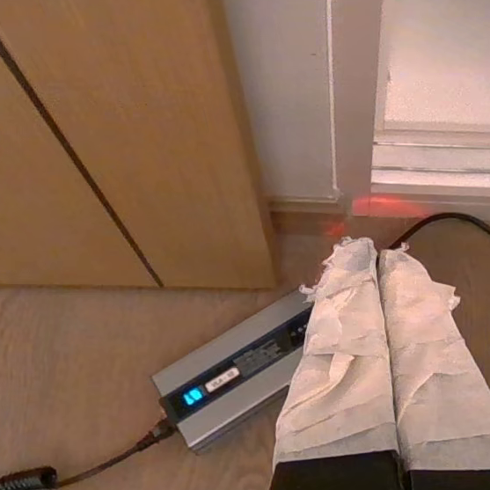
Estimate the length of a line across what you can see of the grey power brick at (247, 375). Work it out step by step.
True span ≈ 10.0 cm
Edges: (222, 334), (263, 401)
Span in pixels = √((263 − 222)² + (401 − 334)²) = 79 px
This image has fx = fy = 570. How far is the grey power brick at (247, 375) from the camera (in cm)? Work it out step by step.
Depth = focal length × true span ÷ span in pixels = 570 × 10.0 ÷ 79 = 72.2 cm
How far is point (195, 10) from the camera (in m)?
0.388
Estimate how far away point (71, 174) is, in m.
0.559
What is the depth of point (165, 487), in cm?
69.7
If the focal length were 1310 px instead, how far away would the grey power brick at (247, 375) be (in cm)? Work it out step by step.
Depth = focal length × true span ÷ span in pixels = 1310 × 10.0 ÷ 79 = 165.8 cm
